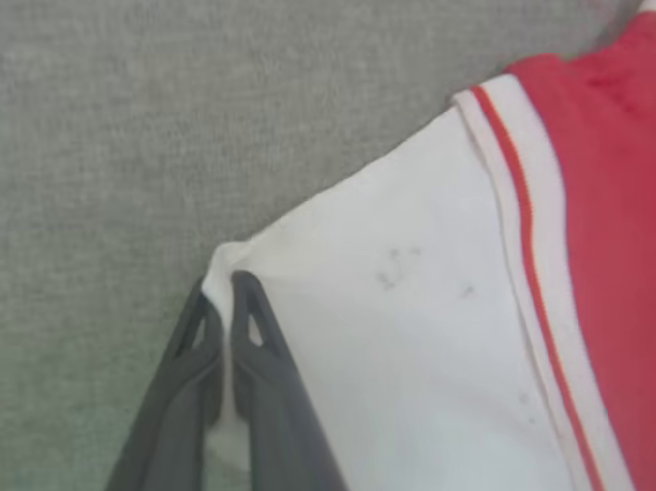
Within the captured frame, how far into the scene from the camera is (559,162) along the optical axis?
0.462ft

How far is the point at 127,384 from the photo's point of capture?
4.25 inches

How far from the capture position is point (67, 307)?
105mm

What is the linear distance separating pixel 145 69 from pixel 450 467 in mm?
133

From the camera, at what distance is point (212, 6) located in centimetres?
12.6

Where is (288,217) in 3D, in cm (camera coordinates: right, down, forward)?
(-1.1, -0.8, 12.2)

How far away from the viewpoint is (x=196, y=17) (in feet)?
0.407

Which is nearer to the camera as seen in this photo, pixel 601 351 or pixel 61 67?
pixel 61 67

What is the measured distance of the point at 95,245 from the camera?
10.9cm

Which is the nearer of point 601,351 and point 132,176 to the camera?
point 132,176

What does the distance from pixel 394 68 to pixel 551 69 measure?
0.046m

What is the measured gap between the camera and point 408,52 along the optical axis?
0.140m

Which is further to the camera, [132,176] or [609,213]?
[609,213]

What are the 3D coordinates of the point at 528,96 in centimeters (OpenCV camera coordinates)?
(5.7, -4.3, 14.1)

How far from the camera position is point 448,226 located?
0.132 metres

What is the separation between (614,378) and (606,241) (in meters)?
0.039

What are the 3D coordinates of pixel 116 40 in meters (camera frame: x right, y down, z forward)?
(-0.058, -0.057, 0.117)

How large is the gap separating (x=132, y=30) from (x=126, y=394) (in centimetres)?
9.8

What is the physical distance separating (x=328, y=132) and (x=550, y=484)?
0.372ft

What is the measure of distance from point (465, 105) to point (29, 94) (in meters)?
0.121

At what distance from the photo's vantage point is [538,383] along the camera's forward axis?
0.134 meters
